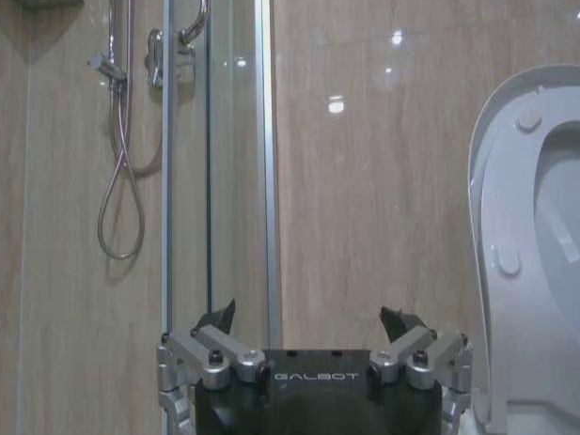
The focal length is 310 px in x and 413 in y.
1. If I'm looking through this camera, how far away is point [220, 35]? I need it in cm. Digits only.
60.5
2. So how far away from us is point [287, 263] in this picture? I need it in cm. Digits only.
87.7
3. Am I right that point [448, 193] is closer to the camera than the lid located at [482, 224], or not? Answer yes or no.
No.
